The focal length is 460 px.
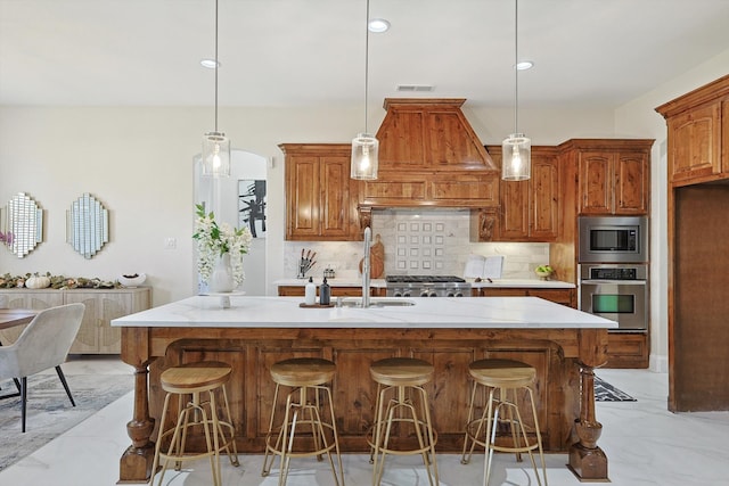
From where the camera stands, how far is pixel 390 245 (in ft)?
17.7

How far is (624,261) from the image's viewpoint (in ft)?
15.7

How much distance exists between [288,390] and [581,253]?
352 cm

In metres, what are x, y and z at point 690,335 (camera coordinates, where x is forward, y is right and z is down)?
(3.68, 2.63, 0.74)

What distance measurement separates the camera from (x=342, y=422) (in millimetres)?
2734

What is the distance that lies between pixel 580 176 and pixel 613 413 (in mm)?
2396

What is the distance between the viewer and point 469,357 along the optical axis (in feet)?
8.97

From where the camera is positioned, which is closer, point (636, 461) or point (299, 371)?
point (299, 371)

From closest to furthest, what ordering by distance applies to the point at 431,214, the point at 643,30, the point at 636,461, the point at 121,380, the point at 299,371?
the point at 299,371 → the point at 636,461 → the point at 643,30 → the point at 121,380 → the point at 431,214

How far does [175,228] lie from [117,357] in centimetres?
157

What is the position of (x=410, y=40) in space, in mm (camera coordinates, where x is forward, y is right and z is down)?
(3547, 358, -1575)

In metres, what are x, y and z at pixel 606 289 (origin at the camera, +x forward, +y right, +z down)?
(4.77, 2.53, 0.49)

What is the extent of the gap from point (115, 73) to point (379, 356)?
3.65 meters

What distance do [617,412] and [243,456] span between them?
2841mm

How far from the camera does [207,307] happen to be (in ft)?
9.24

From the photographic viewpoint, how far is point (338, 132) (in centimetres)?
532

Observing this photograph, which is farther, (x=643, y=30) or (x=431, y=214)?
(x=431, y=214)

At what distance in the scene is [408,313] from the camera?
2.65 metres

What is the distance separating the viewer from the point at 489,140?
538 cm

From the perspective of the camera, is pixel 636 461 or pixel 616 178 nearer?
pixel 636 461

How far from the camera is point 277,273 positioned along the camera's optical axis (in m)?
5.32

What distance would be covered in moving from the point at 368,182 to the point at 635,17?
8.73 ft

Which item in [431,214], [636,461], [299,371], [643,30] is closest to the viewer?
[299,371]
